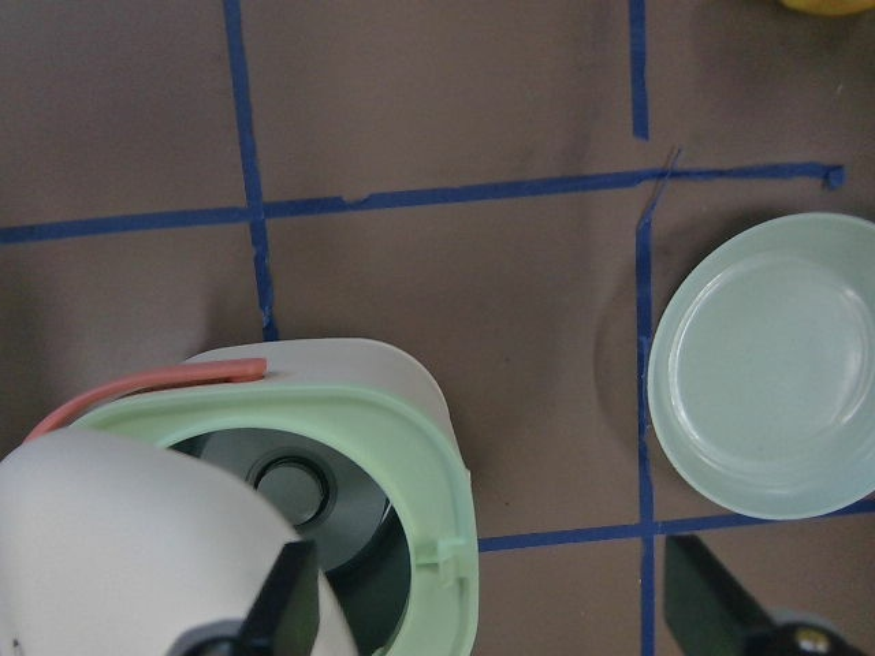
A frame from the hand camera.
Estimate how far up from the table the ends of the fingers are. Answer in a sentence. The tool tip's height over the table is 257 millimeters.
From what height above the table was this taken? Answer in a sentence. The lens's height over the table is 404 millimeters.
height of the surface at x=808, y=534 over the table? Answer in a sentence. Measured up from the table, the surface at x=808, y=534 is at 0 millimeters.
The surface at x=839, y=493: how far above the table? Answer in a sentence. Relative to the table, the height of the surface at x=839, y=493 is 18 millimeters.
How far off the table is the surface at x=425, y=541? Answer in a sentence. Measured up from the table, the surface at x=425, y=541 is at 158 millimeters.
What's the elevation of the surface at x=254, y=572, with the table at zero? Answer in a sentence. Measured up from the table, the surface at x=254, y=572 is at 206 millimeters.
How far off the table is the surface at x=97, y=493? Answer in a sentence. Relative to the table, the height of the surface at x=97, y=493 is 188 millimeters.
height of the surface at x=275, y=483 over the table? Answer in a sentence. Relative to the table, the height of the surface at x=275, y=483 is 31 millimeters.
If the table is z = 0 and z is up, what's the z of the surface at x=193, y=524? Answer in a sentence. The surface at x=193, y=524 is 198 millimeters above the table.
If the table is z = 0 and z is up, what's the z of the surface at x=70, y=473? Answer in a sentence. Relative to the table, the height of the surface at x=70, y=473 is 181 millimeters.
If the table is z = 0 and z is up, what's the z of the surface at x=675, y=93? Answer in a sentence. Relative to the table, the height of the surface at x=675, y=93 is 0 millimeters.
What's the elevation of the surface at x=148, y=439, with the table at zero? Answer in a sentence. Measured up from the table, the surface at x=148, y=439 is at 157 millimeters.
